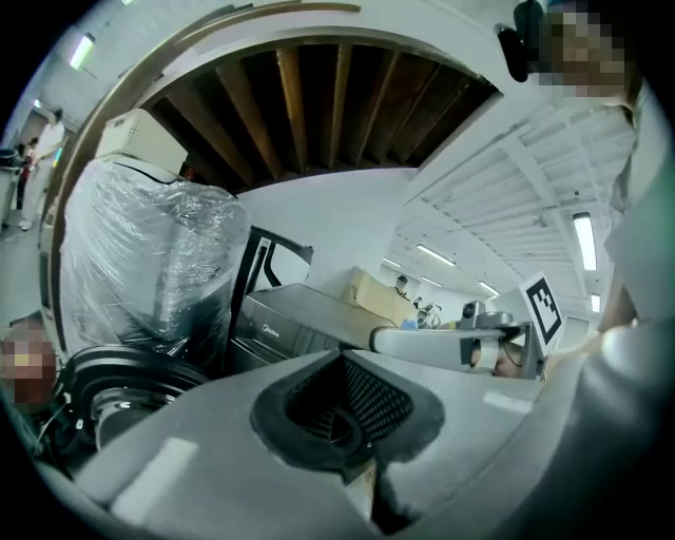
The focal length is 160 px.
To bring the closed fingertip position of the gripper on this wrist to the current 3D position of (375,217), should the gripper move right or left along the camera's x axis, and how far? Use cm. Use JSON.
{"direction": "right", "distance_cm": 38.2}

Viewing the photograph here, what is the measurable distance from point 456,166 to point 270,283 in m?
1.895

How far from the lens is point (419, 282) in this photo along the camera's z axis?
4991mm

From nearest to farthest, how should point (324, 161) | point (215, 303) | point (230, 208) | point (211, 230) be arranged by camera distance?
point (211, 230) < point (230, 208) < point (215, 303) < point (324, 161)

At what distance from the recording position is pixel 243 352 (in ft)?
1.169

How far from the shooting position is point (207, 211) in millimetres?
307

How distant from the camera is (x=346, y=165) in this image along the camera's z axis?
1444 millimetres

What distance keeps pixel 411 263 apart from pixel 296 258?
166.28 inches

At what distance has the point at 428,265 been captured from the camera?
14.022 ft

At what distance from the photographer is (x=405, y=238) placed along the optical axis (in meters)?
3.634

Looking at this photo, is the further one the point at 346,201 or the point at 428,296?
the point at 428,296

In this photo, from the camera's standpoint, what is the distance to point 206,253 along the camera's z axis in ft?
1.138

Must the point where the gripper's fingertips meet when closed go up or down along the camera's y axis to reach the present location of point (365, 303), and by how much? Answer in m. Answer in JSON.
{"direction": "down", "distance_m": 0.143}

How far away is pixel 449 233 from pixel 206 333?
347.7cm

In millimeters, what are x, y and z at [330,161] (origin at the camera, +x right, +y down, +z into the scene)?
(-72, -1010, 1280)

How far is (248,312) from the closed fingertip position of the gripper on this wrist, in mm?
350

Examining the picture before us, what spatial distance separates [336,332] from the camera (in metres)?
0.376

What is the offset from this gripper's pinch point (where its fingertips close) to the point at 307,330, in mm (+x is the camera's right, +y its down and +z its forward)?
(-80, 81, 242)

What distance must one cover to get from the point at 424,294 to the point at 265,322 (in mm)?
5513

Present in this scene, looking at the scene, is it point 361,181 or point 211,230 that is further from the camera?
point 361,181

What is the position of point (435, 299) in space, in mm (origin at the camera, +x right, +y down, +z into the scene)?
(3273, 900, 4896)

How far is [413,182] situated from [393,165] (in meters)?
0.351

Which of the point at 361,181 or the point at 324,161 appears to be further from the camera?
the point at 361,181

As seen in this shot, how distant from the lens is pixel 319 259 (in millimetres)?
1537

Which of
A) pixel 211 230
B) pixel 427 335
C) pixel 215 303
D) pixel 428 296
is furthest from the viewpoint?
pixel 428 296

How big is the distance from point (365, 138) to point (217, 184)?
1338 mm

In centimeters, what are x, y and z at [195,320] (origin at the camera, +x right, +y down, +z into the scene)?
(-42.0, 14.0, 36.6)
